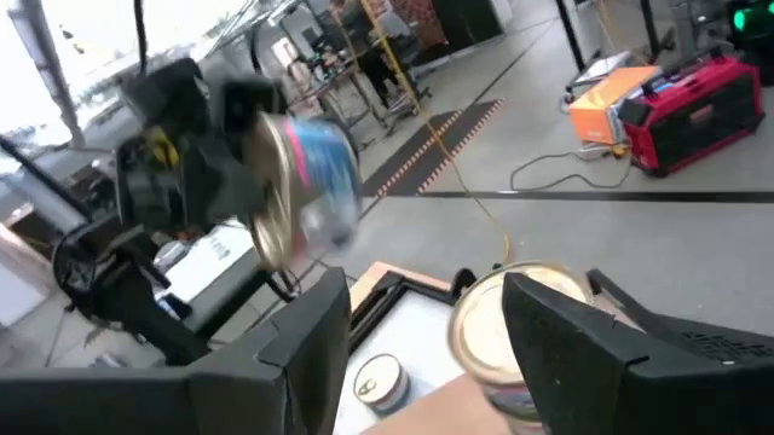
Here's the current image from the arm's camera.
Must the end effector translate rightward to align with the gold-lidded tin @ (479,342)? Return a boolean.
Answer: True
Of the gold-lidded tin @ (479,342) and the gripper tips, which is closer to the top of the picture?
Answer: The gripper tips are closer to the top edge than the gold-lidded tin @ (479,342).
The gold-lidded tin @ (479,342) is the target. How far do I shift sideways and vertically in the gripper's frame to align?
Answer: The gripper should go 0.040 m to the right and 0.092 m down.
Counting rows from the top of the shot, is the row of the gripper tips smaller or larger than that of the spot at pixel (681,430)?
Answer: The row number is smaller for the gripper tips.
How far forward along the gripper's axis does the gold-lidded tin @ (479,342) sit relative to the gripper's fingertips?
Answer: The gold-lidded tin @ (479,342): 0.094 m.
